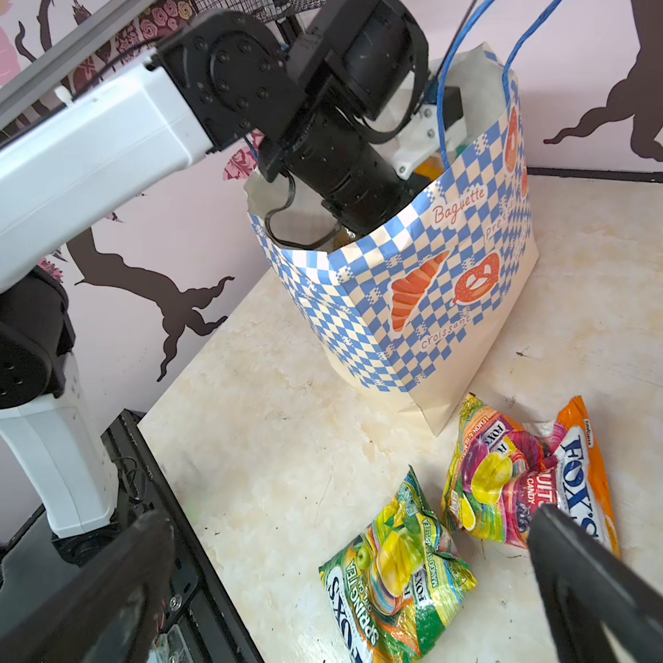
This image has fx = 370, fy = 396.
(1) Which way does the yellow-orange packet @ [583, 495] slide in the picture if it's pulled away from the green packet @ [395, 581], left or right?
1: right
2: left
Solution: 1
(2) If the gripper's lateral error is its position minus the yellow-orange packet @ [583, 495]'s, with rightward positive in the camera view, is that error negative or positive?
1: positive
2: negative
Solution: 2
